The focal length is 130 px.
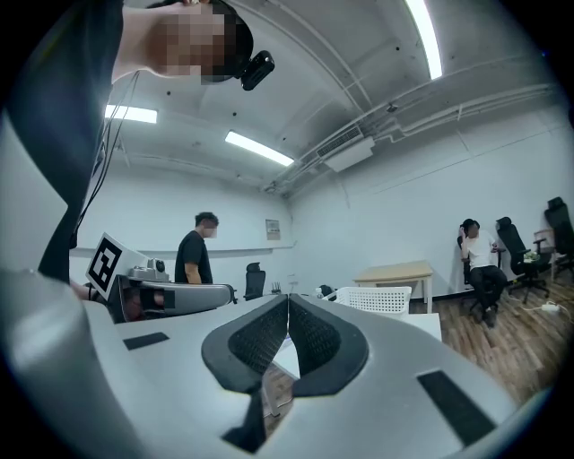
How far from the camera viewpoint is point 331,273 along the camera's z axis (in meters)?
3.015

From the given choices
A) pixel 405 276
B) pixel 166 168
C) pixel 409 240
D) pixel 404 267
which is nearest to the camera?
pixel 405 276

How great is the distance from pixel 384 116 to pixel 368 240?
2.312 metres

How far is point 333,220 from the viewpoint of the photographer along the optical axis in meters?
3.052

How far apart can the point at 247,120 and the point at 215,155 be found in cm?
100.1

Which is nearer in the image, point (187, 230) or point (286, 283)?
point (187, 230)

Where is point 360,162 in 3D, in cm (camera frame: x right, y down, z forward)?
(157.4, -141.3, 256.3)

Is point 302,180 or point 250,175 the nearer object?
point 250,175

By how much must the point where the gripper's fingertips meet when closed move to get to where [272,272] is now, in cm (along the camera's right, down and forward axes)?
(-39.3, 107.5, 329.6)

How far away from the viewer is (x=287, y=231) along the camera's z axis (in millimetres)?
3960

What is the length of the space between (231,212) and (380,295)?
3.080m

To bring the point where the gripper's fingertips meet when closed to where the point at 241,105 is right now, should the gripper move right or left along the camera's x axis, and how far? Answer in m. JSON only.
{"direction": "left", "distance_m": 0.703}

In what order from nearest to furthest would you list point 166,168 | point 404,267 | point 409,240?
1. point 404,267
2. point 409,240
3. point 166,168

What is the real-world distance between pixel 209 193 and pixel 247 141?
5.248ft

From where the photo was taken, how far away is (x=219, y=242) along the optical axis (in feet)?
8.801

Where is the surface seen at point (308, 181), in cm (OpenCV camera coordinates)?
(57.0, -126.0, 353.0)

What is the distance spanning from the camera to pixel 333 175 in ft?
10.074

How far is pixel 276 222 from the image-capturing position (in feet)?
12.362

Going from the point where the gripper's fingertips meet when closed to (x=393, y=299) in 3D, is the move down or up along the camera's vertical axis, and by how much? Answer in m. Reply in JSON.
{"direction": "down", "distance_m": 0.271}

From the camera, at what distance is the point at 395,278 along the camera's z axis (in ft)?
4.285

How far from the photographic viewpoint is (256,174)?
3.194 meters

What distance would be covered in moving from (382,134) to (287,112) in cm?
163.5

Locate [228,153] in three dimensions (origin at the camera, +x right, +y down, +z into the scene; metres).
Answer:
(-1.214, -1.525, 2.453)

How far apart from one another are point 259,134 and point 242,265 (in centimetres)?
277.1

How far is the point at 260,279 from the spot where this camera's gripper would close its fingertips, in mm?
2058

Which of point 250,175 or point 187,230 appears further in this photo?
point 250,175

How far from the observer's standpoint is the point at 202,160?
7.657 ft
